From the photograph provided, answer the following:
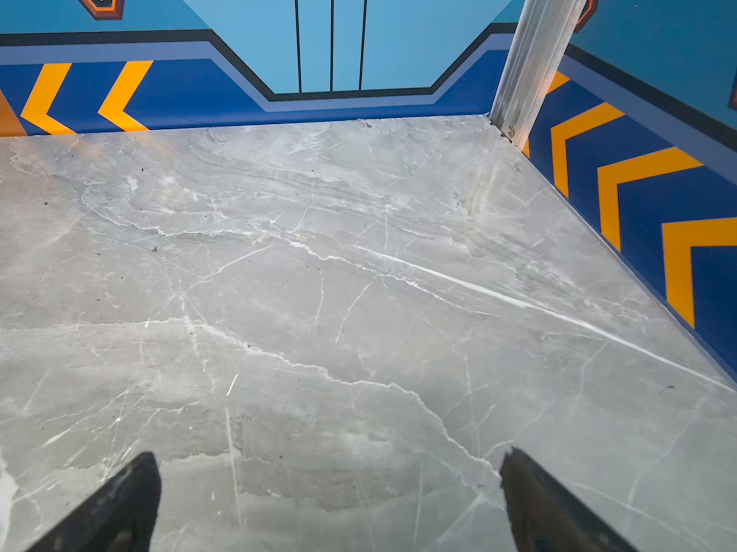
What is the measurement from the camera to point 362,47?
0.387 m

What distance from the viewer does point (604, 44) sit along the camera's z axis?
0.349 m

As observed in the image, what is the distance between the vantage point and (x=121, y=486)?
0.241 ft

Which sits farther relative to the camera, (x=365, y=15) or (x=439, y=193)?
(x=365, y=15)

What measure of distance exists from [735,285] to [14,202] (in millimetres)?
563

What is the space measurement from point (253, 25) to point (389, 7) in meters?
0.145

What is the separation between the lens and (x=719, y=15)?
0.266 metres

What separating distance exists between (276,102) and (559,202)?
31.9 centimetres

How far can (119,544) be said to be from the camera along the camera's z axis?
7.4 cm

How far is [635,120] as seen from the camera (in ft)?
1.083

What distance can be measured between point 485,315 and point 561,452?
0.080 meters

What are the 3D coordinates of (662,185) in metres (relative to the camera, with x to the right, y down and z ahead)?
(0.241, -0.071, 0.314)

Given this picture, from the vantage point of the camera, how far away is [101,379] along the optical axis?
17.6 cm

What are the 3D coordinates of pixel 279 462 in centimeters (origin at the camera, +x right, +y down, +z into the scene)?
(-4.4, 8.4, 16.3)

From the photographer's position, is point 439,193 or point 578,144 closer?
point 439,193

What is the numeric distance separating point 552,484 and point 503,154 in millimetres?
344

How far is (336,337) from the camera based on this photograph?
21.1 centimetres

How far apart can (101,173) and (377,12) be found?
319 millimetres

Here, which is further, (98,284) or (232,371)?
(98,284)

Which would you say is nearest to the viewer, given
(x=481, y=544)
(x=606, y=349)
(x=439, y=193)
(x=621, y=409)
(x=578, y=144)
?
(x=481, y=544)

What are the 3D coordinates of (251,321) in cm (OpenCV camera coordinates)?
(-7.5, 2.7, 21.1)

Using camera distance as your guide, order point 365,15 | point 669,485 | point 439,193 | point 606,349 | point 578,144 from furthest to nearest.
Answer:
point 578,144, point 365,15, point 439,193, point 606,349, point 669,485

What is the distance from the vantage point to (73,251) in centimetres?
23.2
